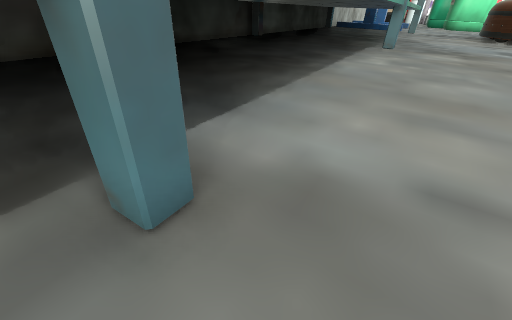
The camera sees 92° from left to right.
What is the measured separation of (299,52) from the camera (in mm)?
788

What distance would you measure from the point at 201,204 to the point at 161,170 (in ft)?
0.143

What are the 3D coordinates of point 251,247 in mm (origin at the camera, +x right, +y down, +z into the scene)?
(-3, 50, 142)

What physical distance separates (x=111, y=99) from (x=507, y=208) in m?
0.261

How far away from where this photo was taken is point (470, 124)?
1.033 feet

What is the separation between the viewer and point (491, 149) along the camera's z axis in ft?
0.845

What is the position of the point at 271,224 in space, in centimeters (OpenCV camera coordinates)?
(1.0, 4.1, 15.8)

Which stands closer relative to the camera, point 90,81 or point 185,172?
point 90,81

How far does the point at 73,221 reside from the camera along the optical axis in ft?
0.506

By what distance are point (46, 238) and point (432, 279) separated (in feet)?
0.701

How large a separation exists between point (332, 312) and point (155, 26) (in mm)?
152

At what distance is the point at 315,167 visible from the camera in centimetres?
21.7

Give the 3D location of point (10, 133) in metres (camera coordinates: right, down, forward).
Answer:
(-0.249, -0.027, 0.251)

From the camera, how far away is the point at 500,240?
153 millimetres

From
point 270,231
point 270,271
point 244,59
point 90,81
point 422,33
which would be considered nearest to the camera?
point 90,81

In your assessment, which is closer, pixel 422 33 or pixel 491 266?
pixel 491 266

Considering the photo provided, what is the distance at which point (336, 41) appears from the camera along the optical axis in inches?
43.63

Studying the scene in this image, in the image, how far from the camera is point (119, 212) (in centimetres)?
15.8

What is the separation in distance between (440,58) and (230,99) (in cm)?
78.3

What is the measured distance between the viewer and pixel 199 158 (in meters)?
0.223

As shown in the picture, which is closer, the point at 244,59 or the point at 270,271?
the point at 270,271

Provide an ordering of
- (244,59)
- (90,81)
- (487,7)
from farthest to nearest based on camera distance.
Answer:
(487,7), (244,59), (90,81)

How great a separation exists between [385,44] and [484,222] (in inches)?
38.21
